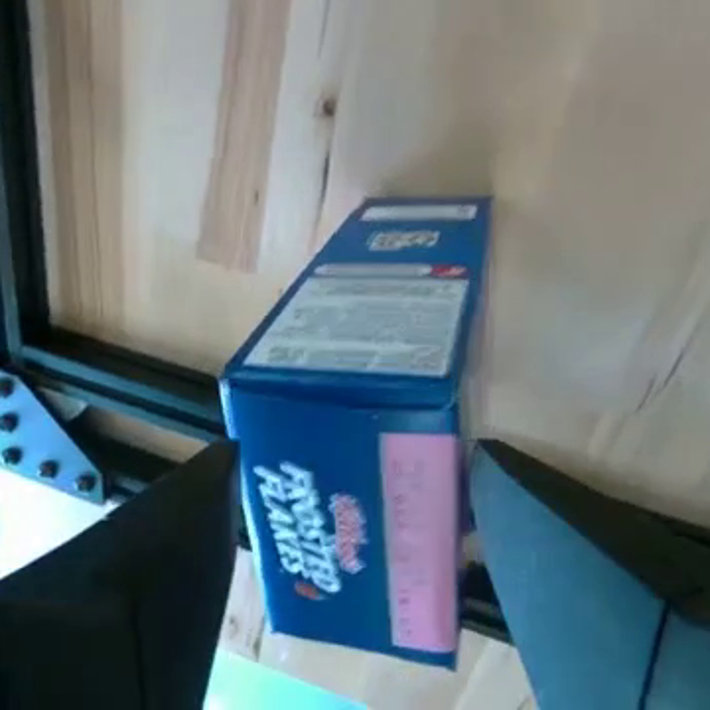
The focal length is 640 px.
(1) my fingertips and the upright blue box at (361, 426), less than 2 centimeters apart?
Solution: Yes
